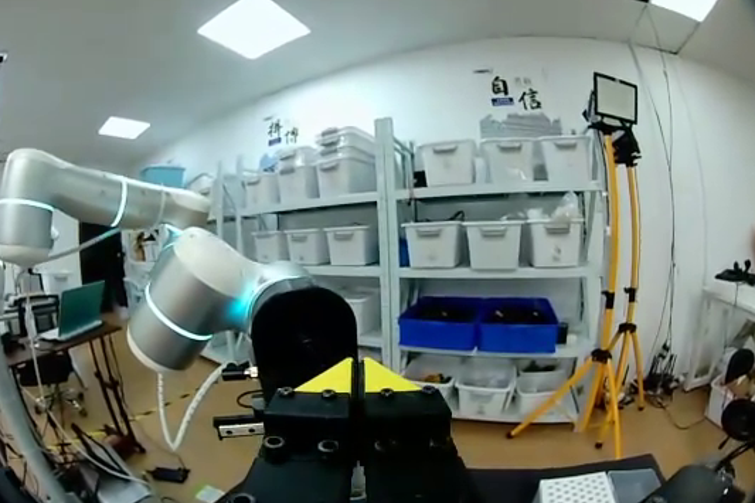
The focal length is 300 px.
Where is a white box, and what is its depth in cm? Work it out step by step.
Location: (352, 244)
Opposite edges: (350, 225), (353, 264)
Size in pixels = sqrt((353 - 350)**2 + (264 - 225)**2) = 39 px
Real size ~ 22.6 cm
Distance = focal length * real size / size in pixels = 300 * 22.6 / 39 = 173.8 cm
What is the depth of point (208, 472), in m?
1.078
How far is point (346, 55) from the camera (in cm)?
209.7
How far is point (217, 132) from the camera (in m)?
2.992
